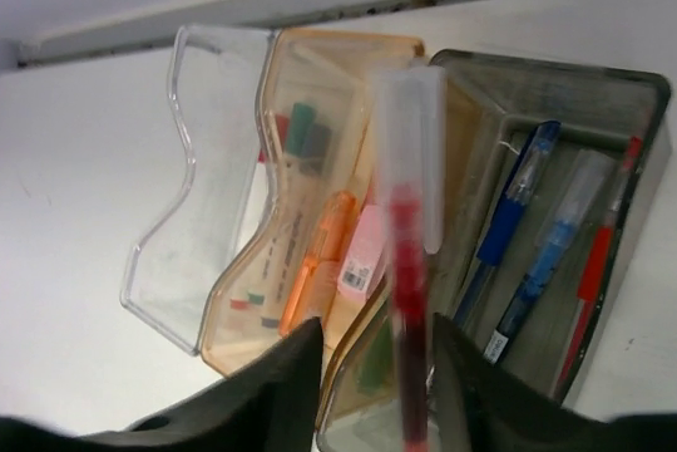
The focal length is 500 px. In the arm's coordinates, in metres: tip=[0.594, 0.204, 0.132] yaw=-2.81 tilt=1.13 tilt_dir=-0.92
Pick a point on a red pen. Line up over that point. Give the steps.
Red pen: at (577, 328)
Where the gripper would land: (490, 329)
Gap right in the image ≈ 0.037 m
Gap up in the image ≈ 0.000 m
Image right, in the arm's axes = (cos(yaw), sin(yaw)) = (cos(-2.81), sin(-2.81)) = (-0.946, -0.326)
Image up, in the arm's axes = (-sin(yaw), cos(yaw)) = (0.326, -0.946)
Move = gap right * image right + gap up * image up = 0.037 * (-0.946, -0.326) + 0.000 * (0.326, -0.946) = (-0.035, -0.012) m
Target = tip + move = (0.594, 0.204) + (-0.035, -0.012) = (0.559, 0.192) m
Length of the move = sqrt((-0.035)^2 + (-0.012)^2) = 0.037 m
Already lined up (within 0.02 m)? 0.037 >= 0.02, so no
